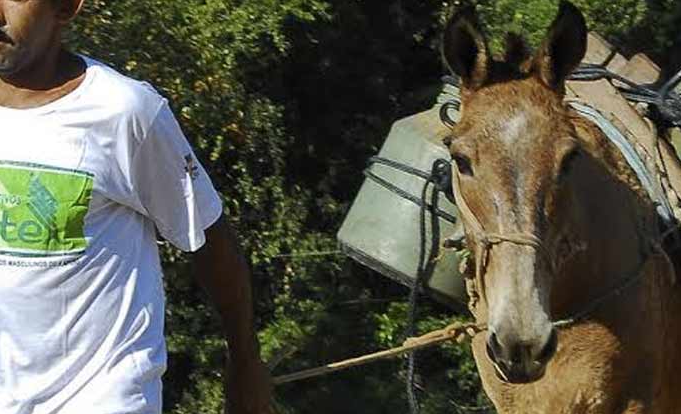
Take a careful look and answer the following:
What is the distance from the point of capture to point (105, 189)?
730cm

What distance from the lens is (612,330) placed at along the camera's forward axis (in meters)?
11.5

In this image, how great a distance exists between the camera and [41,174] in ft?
23.6

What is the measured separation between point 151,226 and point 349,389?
24.7 metres

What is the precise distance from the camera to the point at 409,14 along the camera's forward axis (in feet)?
114

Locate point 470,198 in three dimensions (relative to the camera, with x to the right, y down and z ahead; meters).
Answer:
(0.34, -0.02, 10.54)

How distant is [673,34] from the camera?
3217cm

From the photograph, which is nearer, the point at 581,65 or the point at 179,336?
the point at 581,65

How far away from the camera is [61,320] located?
725 cm

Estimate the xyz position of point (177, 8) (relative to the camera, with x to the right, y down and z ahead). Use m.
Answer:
(-0.95, -1.16, 23.92)

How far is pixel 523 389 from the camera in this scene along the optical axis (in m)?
11.7

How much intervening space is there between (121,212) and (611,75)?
605cm

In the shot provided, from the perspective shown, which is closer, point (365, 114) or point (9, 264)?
point (9, 264)

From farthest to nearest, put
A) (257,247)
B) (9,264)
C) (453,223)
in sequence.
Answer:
(257,247) → (453,223) → (9,264)

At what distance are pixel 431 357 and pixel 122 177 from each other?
25.3 metres

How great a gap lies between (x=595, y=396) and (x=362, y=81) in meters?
22.6

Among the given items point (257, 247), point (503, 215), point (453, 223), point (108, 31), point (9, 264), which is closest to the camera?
point (9, 264)

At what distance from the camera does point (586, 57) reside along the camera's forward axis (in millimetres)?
14246

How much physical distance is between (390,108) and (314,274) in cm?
280

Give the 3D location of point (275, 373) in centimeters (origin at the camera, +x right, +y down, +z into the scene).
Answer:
(-41, 106, 2598)

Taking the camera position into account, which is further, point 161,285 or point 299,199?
point 299,199

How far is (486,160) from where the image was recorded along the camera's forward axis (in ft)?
33.9

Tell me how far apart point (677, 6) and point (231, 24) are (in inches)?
274
